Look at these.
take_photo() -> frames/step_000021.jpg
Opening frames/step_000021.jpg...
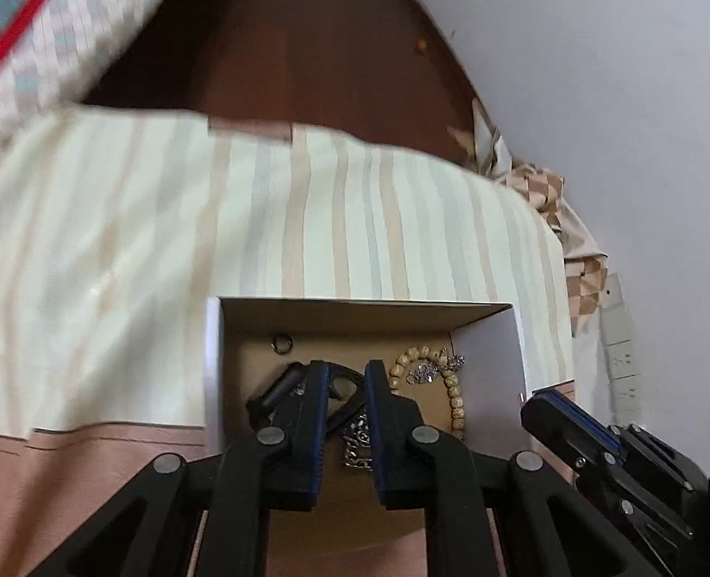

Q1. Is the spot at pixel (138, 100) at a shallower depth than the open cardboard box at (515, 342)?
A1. No

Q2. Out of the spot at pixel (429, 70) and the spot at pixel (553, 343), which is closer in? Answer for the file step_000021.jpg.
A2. spot at pixel (553, 343)

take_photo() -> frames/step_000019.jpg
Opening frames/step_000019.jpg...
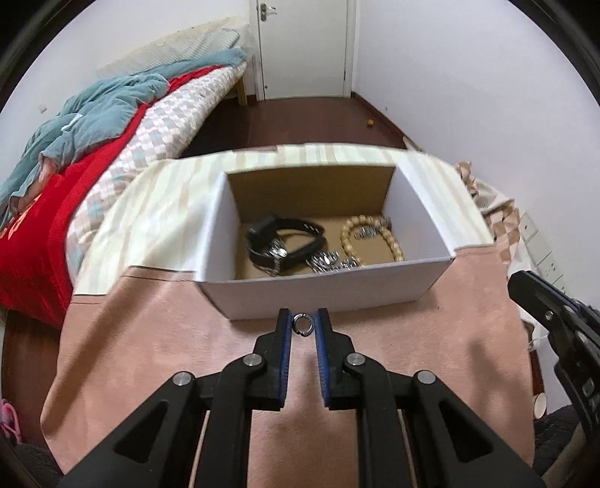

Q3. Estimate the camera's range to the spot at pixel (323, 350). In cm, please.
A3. 8.9

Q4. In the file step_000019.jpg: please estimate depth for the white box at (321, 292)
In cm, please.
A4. 15.5

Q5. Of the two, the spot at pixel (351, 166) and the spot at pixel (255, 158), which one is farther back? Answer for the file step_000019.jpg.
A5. spot at pixel (255, 158)

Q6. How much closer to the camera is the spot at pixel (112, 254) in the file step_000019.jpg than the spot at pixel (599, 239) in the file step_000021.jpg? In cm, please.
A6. 48.9

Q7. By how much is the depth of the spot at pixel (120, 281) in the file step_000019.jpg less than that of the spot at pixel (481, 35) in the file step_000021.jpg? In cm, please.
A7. 85.6

